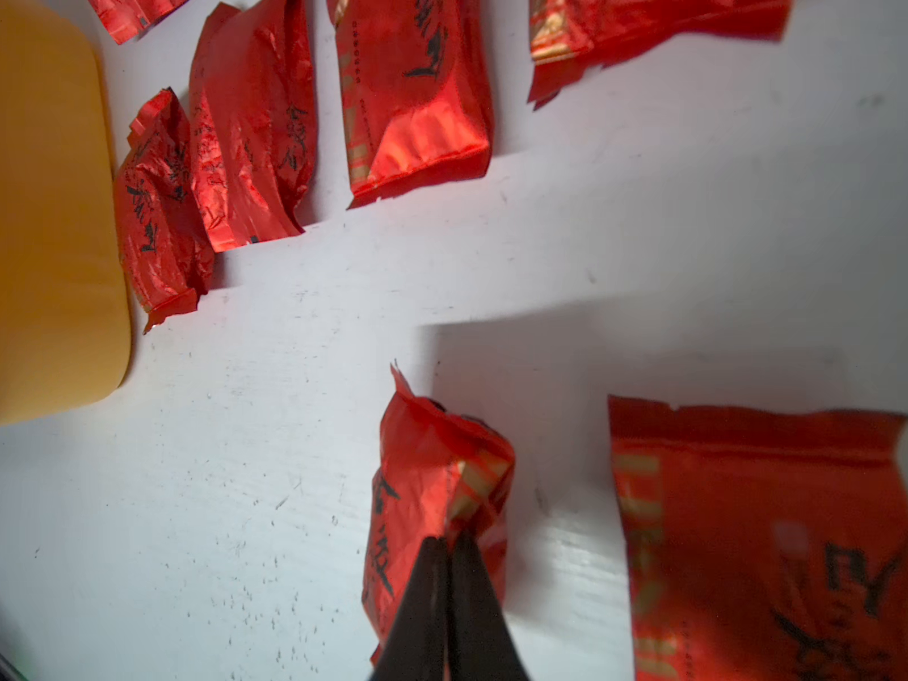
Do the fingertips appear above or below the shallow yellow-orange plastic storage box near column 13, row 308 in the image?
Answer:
The fingertips appear below the shallow yellow-orange plastic storage box near column 13, row 308 in the image.
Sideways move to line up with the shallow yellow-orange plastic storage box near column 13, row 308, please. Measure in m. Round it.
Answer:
Roughly 0.20 m to the left.
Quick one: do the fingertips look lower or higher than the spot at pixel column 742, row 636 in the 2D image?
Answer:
In the 2D image, the fingertips appear higher than the spot at pixel column 742, row 636.
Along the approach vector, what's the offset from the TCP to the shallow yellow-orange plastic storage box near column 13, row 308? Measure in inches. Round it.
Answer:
Around 4 in forward.
